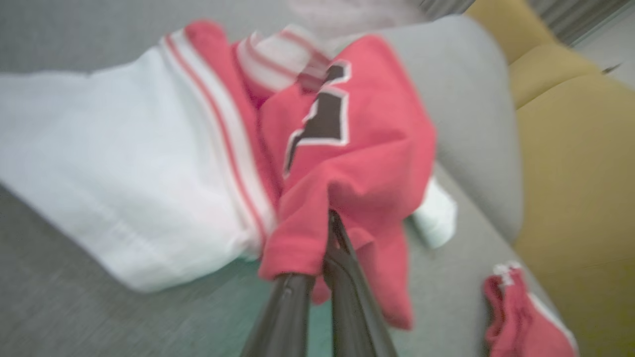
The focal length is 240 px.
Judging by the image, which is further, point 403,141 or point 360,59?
point 360,59

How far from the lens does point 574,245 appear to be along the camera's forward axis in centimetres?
44.4

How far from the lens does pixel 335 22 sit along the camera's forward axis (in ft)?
4.153

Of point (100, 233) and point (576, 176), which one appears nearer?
point (100, 233)

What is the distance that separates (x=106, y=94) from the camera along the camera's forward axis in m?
0.129

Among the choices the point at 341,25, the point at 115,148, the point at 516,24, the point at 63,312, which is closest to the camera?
the point at 63,312

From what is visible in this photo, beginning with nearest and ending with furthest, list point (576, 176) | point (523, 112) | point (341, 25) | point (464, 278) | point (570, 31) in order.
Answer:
1. point (464, 278)
2. point (576, 176)
3. point (523, 112)
4. point (341, 25)
5. point (570, 31)

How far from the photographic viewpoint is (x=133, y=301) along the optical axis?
10.6 centimetres

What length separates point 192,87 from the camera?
5.67 inches

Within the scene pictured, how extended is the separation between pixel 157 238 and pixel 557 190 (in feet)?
2.612

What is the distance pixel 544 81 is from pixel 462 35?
1.609 feet

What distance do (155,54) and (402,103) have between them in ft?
0.513

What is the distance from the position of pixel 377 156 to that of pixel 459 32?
134.6 cm

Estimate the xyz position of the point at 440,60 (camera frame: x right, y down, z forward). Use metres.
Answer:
(0.313, -0.354, 0.614)

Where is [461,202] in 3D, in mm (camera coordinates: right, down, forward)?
(186, 5, 315)

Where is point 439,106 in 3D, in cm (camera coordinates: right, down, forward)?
(24.3, -18.5, 48.7)

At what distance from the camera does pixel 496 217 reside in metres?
0.497

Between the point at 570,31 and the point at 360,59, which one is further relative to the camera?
the point at 570,31

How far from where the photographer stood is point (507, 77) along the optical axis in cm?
138.3

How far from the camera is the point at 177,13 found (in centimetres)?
18.6

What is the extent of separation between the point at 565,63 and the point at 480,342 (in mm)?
1630

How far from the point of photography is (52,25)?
132 mm

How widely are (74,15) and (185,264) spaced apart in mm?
173
